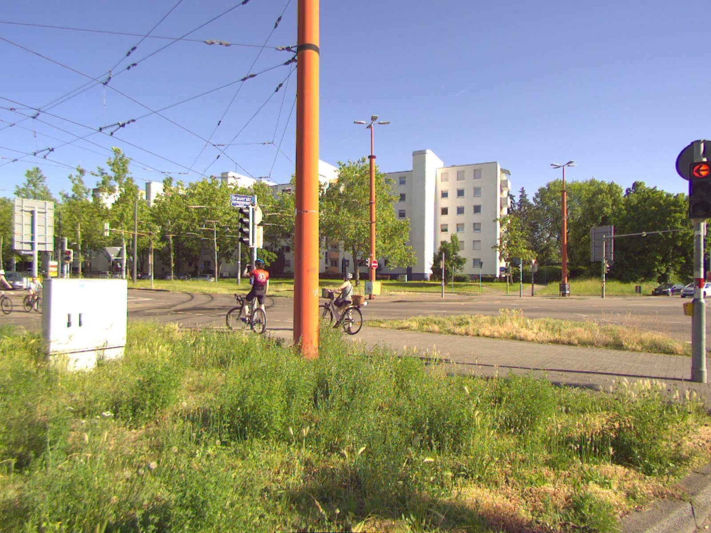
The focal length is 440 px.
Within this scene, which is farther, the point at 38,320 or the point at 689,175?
the point at 689,175

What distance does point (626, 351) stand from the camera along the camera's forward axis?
29.9 feet

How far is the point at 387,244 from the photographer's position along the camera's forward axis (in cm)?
5401

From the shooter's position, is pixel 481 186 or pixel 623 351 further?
pixel 481 186

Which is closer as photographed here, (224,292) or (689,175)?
(689,175)

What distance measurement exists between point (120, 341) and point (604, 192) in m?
84.5

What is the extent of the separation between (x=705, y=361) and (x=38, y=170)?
65.6 m

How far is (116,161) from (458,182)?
5098cm

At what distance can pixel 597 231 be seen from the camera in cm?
4324

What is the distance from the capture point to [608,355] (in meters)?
8.52

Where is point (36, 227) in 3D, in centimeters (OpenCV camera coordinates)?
(-2168, -255, 2857)

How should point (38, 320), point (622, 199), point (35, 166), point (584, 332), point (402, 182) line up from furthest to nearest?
point (402, 182)
point (622, 199)
point (35, 166)
point (584, 332)
point (38, 320)

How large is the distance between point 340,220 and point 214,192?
15.9m

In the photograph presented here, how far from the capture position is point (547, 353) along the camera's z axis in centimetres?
866

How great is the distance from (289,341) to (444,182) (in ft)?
229

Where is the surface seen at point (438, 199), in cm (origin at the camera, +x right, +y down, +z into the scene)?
(1379, -1080, 7449)

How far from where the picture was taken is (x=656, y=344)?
9769mm

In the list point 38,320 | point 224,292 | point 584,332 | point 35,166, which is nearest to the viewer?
point 38,320

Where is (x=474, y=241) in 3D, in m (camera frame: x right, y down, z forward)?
(19.20, -3.88, 72.05)

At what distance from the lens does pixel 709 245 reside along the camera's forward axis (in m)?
64.1

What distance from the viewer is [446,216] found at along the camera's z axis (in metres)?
74.0

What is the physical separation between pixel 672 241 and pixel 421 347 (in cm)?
6879

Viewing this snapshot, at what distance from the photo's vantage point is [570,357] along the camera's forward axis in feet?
27.3
